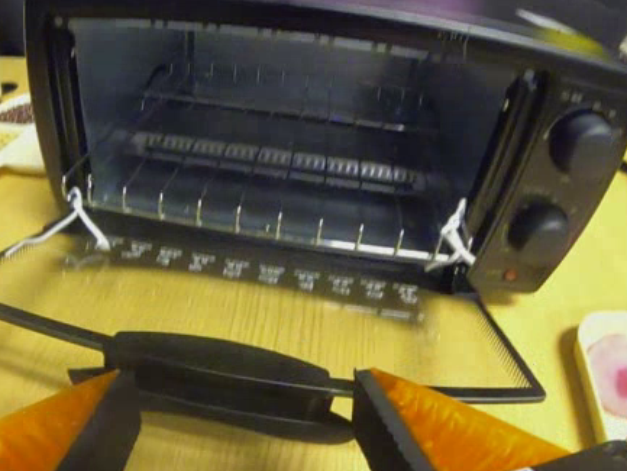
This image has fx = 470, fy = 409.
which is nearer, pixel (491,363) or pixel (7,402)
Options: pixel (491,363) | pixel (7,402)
pixel (7,402)
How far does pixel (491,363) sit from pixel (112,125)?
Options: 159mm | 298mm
298mm
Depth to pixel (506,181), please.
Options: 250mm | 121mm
250mm
